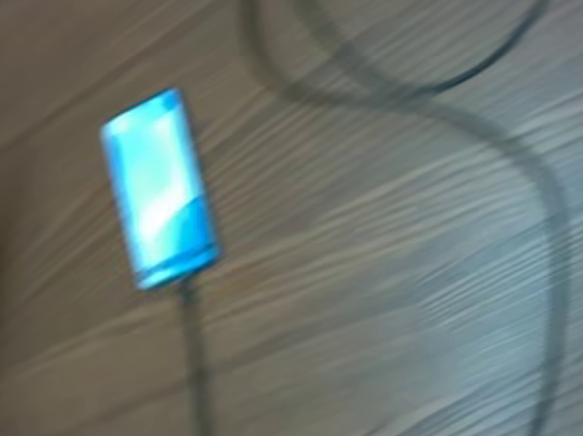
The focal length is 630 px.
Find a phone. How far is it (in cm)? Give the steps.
Location: (147, 137)
Endpoints: (138, 104), (180, 276)
Apparent span = √((180 − 138)² + (276 − 104)²) = 177 px
True span ≈ 15.8 cm
Distance = focal length × true span / apparent span = 630 × 15.8 / 177 = 56.2 cm
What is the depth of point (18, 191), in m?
0.604
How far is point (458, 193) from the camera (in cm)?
45.6
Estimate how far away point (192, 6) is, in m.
0.543
